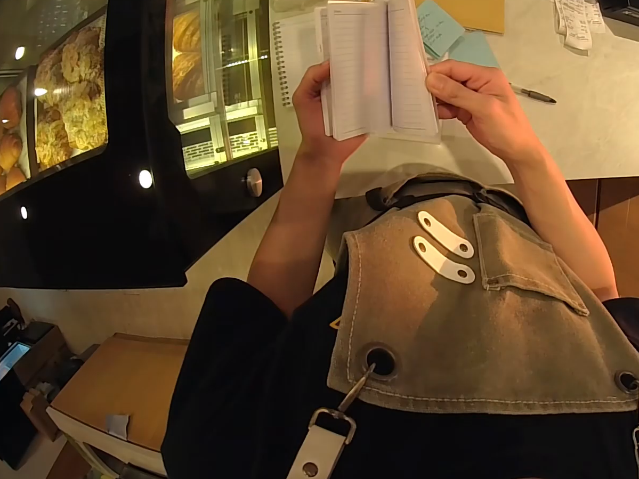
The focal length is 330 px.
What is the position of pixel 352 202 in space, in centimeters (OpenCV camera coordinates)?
(5.2, -5.9, 51.6)

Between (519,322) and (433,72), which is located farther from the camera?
(433,72)

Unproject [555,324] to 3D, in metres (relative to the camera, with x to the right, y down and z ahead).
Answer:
(0.174, 0.069, 0.196)

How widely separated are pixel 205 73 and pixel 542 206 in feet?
1.557

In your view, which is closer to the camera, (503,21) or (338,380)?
(338,380)

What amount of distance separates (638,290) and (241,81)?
1.151 m

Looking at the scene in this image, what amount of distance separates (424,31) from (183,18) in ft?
1.544

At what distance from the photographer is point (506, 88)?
24.7cm

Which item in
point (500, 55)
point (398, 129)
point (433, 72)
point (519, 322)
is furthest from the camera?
point (500, 55)

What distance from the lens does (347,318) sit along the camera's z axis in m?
0.197

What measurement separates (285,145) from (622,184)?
102.6 centimetres

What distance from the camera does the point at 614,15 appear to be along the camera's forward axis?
295 millimetres

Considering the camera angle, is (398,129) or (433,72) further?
(398,129)

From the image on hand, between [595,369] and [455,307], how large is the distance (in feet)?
0.395

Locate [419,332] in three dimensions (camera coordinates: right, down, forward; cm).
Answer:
(6.5, 6.4, 20.8)

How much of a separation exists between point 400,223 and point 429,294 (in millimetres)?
64

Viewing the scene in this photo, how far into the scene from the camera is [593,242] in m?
0.281

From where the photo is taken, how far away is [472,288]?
239mm

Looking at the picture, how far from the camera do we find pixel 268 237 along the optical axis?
407mm

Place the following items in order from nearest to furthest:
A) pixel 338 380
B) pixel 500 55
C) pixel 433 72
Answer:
pixel 338 380 → pixel 433 72 → pixel 500 55

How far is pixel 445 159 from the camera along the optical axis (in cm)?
47.2

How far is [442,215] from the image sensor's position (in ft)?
0.958

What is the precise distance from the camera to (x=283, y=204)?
0.395 metres
